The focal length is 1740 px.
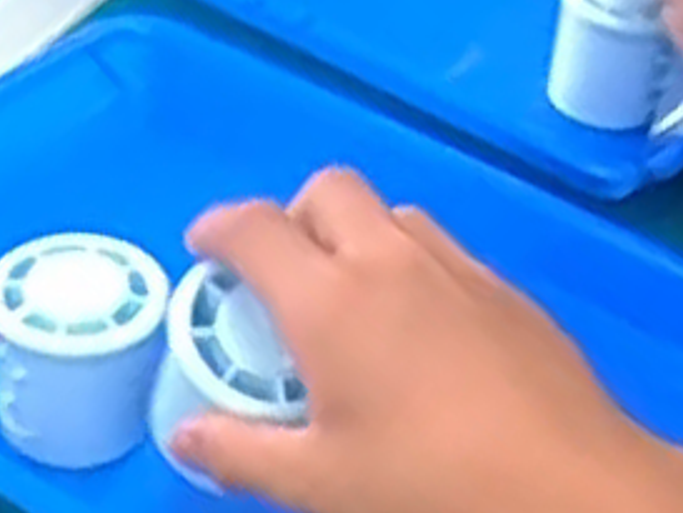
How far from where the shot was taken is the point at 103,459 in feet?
1.876

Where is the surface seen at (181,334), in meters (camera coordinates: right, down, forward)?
(-0.045, 0.022, 0.493)

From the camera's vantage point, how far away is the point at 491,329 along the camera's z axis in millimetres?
438

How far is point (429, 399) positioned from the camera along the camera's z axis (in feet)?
1.399

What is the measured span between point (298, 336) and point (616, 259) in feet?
0.752

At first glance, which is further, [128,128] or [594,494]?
[128,128]

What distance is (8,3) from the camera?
2.834 feet

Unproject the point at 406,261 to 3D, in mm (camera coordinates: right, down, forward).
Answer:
(17, 1, 456)

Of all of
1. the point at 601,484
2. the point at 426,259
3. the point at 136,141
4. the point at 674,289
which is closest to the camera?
the point at 601,484

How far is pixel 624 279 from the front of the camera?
0.648m

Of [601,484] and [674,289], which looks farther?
[674,289]

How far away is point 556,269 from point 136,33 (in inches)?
8.50

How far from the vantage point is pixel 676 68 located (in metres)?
0.749

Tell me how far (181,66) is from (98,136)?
1.85 inches

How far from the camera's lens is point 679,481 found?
412 millimetres

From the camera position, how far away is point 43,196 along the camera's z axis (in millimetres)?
707

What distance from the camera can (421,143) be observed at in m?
0.688

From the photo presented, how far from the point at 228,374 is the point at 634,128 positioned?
339mm

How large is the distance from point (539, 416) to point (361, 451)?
0.046 m

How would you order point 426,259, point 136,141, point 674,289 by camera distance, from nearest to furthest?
point 426,259 → point 674,289 → point 136,141

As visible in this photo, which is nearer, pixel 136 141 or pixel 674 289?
pixel 674 289

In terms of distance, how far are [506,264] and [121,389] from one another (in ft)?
0.575

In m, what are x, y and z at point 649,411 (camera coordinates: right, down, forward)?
(0.117, 0.059, 0.656)
